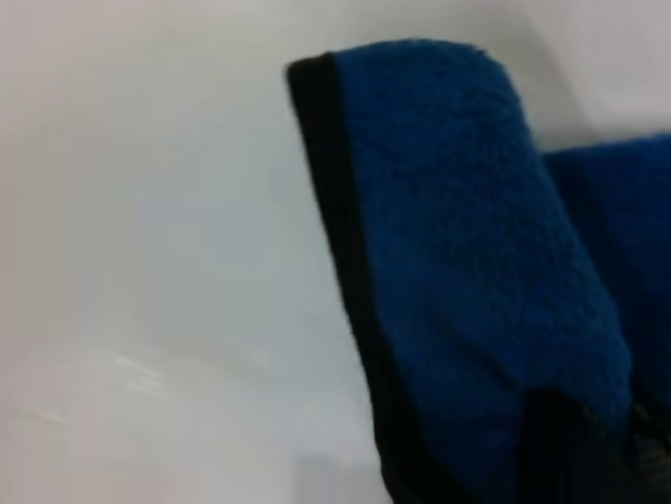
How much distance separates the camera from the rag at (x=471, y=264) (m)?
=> 0.128
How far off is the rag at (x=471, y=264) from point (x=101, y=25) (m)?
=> 0.109
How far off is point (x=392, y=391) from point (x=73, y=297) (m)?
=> 0.089
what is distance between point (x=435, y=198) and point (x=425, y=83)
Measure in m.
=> 0.026
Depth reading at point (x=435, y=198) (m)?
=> 0.132
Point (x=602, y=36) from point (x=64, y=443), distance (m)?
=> 0.163
